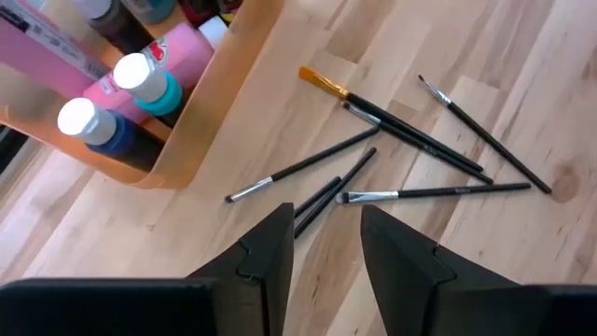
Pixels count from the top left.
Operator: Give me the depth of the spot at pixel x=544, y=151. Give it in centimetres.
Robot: 24.7 centimetres or so.
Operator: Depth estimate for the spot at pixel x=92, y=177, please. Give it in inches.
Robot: Around 11.7 inches.
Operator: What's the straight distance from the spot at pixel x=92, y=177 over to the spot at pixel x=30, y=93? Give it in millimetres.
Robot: Approximately 98 millimetres.
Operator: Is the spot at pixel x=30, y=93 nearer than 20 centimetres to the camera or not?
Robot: No.
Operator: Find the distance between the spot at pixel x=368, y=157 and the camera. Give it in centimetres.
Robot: Roughly 26.3 centimetres.
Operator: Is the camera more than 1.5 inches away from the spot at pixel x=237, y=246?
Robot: Yes.
